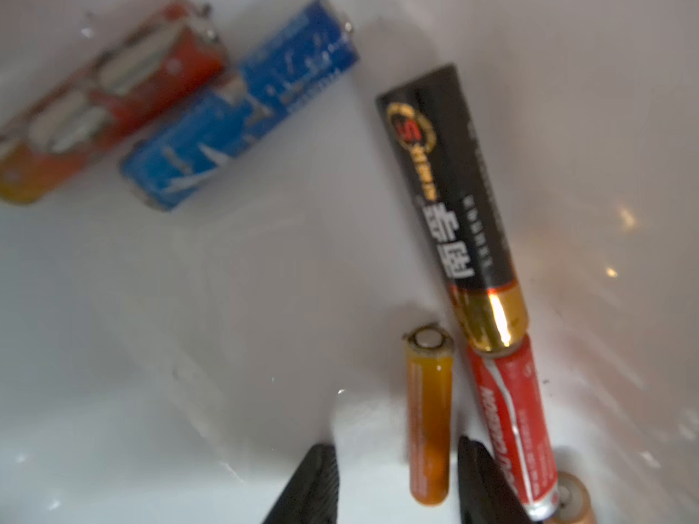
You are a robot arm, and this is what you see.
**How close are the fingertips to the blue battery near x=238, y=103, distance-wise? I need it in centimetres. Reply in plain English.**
From the end effector fingertips to the blue battery near x=238, y=103 it is 8.5 cm.

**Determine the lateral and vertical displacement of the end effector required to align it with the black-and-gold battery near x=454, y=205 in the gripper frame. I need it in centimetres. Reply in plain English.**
To line the gripper up with the black-and-gold battery near x=454, y=205, it should move 1.0 cm right and 6.5 cm up.

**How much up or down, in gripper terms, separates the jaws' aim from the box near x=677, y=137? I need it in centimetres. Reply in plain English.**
Viewed through the wrist-mounted camera, the box is displaced vertically from the gripper's boresight by 7.4 cm up.

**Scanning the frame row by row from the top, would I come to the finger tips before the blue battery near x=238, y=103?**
No.

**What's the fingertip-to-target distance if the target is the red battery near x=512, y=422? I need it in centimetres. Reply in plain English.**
The gap from the gripper tips to the red battery near x=512, y=422 is around 3.1 cm.

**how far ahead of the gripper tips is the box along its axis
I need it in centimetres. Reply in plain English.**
The box lies ahead of the gripper tips, along the gripper axis, by 1.3 cm.

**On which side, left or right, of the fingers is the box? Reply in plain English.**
To line up with the box, the gripper must shift right.

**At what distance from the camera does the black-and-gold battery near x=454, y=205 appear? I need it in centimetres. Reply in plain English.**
In this image, the depth of the black-and-gold battery near x=454, y=205 is roughly 6.7 cm.

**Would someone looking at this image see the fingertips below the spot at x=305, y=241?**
Yes.

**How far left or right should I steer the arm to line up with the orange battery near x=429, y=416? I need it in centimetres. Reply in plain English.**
The sideways correction needed to align the end effector with the orange battery near x=429, y=416 is 0.7 cm right.

